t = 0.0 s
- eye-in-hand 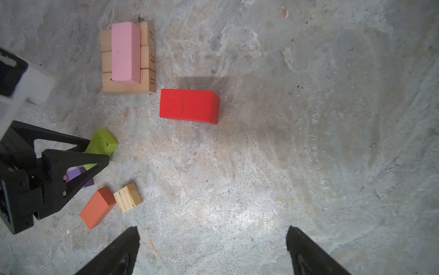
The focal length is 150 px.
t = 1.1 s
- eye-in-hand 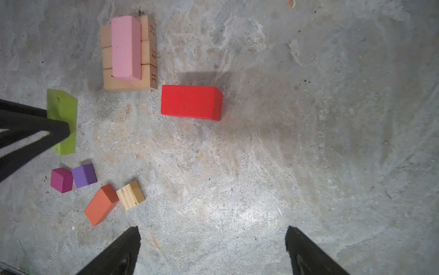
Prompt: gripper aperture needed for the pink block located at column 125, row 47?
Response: Edge to edge, the pink block located at column 125, row 47 spans 3.3 centimeters.

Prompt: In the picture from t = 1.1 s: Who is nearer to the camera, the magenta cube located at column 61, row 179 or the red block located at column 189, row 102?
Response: In the depth comparison of the magenta cube located at column 61, row 179 and the red block located at column 189, row 102, the closer one is the red block.

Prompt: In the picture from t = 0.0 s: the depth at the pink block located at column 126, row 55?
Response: The z-distance from the camera to the pink block located at column 126, row 55 is 18.0 centimeters.

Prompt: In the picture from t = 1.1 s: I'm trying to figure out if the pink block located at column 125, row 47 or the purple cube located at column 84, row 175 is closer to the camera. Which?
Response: Comparing how far the pink block located at column 125, row 47 and the purple cube located at column 84, row 175 are from the camera, the nearer is the pink block.

